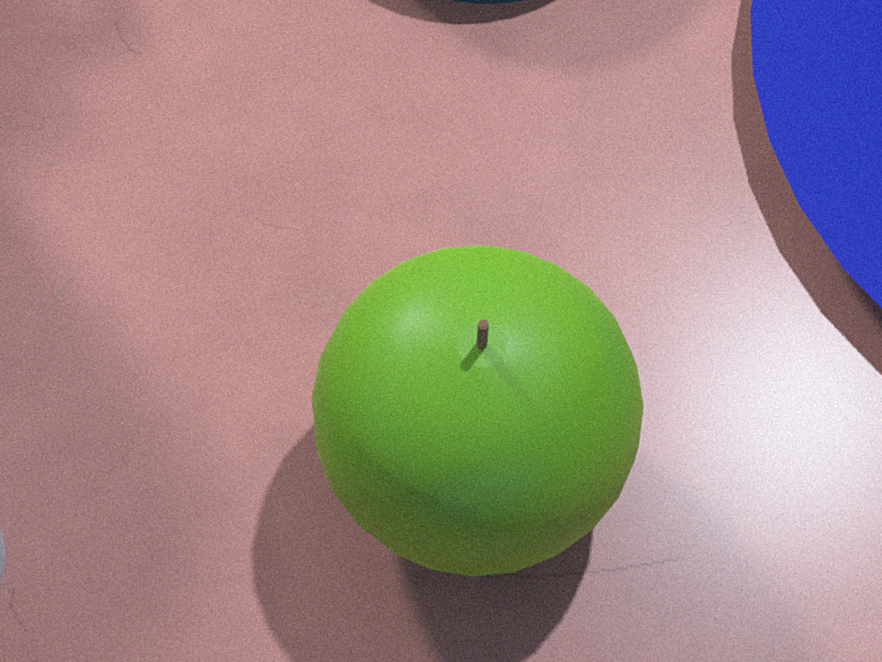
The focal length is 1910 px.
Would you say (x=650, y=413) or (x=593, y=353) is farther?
(x=650, y=413)

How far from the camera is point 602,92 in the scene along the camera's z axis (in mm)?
545

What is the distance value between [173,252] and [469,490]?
5.35 inches

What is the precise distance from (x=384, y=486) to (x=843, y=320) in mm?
151

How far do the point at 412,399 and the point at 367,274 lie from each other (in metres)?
0.098

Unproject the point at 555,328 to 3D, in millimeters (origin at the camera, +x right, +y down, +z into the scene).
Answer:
(26, -1, 434)

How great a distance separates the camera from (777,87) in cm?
52.9

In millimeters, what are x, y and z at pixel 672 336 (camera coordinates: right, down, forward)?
(62, 1, 512)

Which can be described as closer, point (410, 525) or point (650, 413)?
point (410, 525)

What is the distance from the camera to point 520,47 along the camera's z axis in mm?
552

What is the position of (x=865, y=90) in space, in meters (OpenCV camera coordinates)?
(0.119, -0.067, 0.534)

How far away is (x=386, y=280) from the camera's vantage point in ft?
1.476

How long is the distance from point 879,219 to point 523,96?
106mm

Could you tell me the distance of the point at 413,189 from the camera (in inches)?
20.89

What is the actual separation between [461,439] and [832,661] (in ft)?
0.393

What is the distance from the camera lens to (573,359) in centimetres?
43.3

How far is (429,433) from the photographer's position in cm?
42.5

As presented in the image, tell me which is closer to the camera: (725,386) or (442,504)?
(442,504)

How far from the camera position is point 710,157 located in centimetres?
53.6

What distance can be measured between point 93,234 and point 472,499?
0.154 metres

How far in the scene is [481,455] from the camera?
42.4 cm
